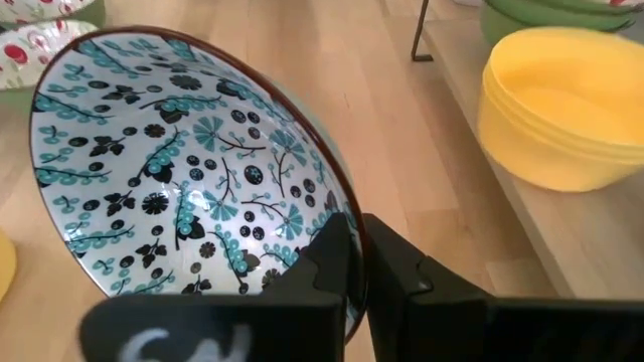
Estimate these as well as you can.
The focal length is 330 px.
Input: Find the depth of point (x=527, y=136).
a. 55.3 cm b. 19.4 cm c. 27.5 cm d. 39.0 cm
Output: b. 19.4 cm
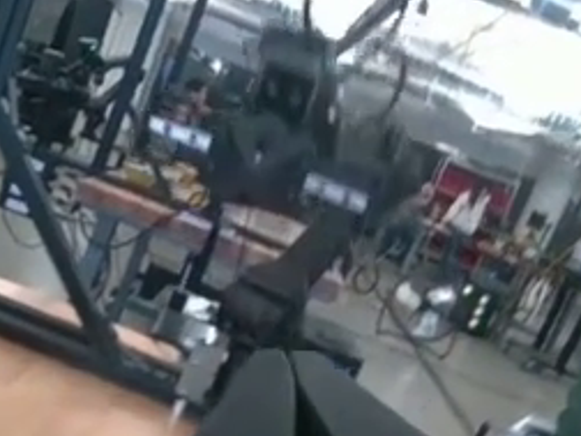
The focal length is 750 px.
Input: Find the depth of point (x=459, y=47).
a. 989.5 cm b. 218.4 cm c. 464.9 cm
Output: c. 464.9 cm
